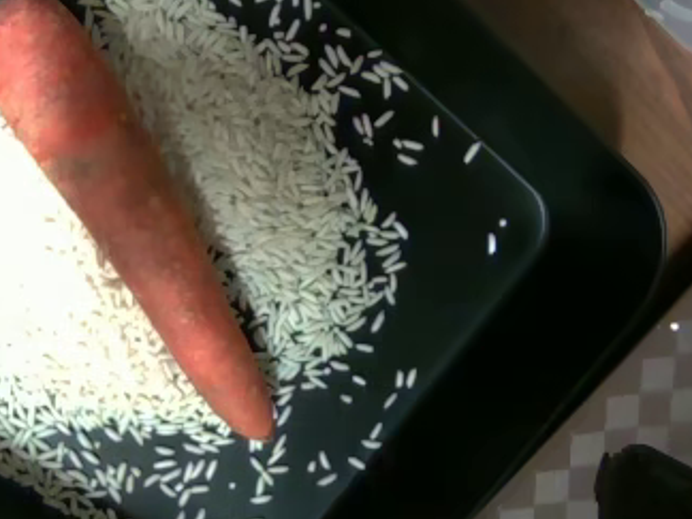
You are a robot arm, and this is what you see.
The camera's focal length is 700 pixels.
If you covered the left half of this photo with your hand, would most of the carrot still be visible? no
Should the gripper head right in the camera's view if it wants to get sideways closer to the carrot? no
